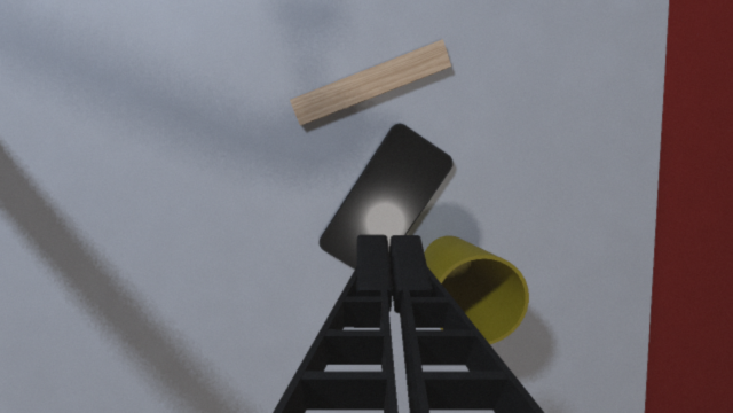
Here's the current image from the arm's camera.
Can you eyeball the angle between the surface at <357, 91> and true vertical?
About 90°
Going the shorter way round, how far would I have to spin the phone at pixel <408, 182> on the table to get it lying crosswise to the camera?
About 57°
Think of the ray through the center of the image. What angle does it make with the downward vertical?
About 11°
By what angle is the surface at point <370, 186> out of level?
About 0°
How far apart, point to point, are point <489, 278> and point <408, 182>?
About 11.6 cm
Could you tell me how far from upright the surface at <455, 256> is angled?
About 6°
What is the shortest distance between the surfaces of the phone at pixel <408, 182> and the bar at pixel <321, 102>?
About 3.1 cm
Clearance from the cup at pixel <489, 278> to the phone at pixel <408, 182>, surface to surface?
About 2.7 cm
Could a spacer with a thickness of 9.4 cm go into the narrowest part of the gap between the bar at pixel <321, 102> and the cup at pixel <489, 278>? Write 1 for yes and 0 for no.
1
